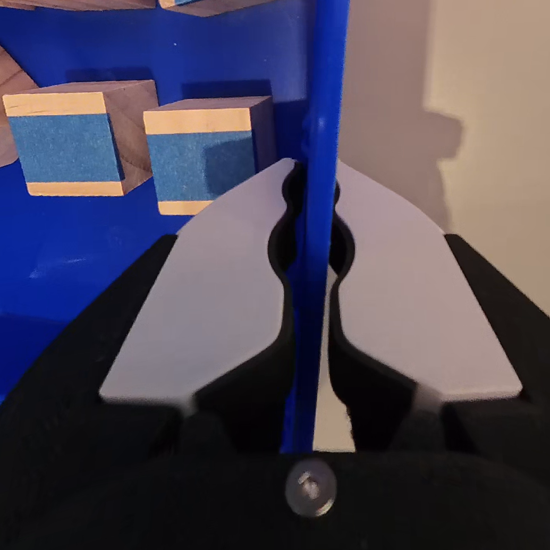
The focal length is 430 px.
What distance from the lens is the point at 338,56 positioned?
79 millimetres

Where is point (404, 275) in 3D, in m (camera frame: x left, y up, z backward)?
(-0.026, 0.001, -0.085)

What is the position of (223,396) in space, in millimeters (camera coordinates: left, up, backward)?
(7, -18, -73)

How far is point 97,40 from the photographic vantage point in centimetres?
17.1

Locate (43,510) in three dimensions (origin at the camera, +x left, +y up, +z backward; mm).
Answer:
(27, -27, -61)

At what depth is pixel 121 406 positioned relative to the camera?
0.232 ft

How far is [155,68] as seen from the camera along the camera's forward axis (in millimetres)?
172

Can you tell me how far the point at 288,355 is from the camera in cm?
8.0

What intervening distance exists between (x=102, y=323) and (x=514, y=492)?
67mm

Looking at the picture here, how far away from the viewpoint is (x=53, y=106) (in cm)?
15.0

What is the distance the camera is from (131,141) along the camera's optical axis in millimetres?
164

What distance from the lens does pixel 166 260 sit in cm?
9.4

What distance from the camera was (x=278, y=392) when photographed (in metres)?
0.082
